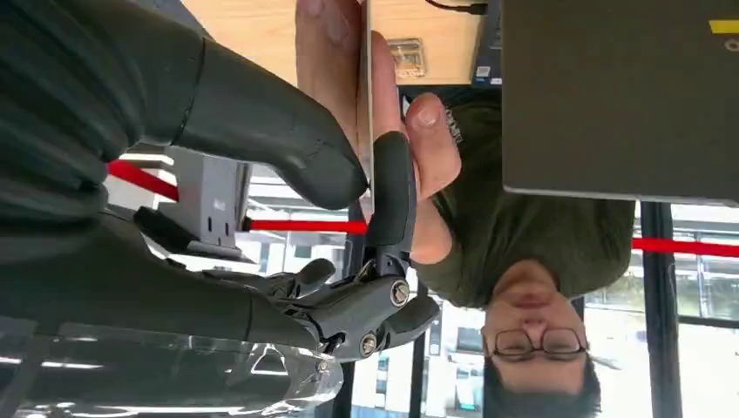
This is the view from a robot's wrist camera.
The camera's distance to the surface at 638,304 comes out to 2.7 m.
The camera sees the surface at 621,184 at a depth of 0.2 m.
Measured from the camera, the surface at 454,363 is 3.1 m away.
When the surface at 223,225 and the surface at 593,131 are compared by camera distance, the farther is the surface at 223,225.
